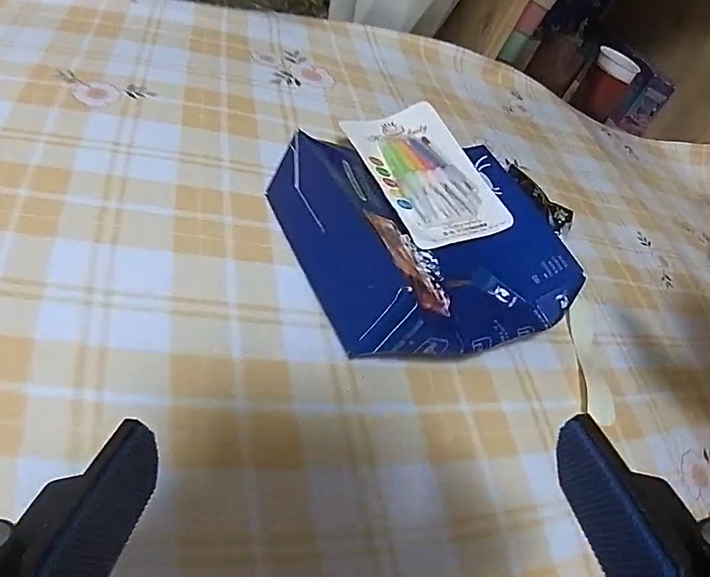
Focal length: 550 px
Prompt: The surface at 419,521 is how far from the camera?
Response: 20.3 centimetres

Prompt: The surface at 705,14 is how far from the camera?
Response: 67.6 centimetres

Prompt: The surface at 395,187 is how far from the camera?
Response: 31.2 centimetres

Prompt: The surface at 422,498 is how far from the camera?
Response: 21.1 centimetres

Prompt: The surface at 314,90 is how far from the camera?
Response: 39.6 centimetres

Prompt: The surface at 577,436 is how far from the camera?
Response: 10.0 centimetres

